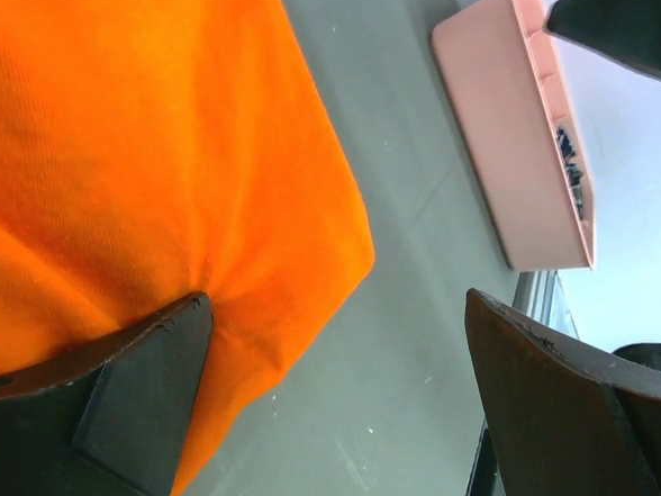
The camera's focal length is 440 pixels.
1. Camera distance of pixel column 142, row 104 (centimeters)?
Roughly 12.4 centimeters.
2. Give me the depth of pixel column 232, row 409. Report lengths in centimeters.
Roughly 14.2 centimeters.
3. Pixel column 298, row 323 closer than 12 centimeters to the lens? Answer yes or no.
No.
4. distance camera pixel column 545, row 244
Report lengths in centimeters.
Roughly 47.2 centimeters.
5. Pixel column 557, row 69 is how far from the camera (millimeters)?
Roughly 571 millimeters.
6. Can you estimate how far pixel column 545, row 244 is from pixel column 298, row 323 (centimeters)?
Roughly 39.8 centimeters.
